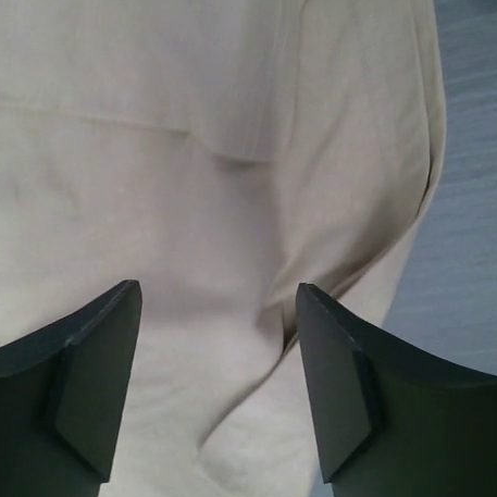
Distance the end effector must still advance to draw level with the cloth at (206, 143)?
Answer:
8.4 centimeters along the approach axis.
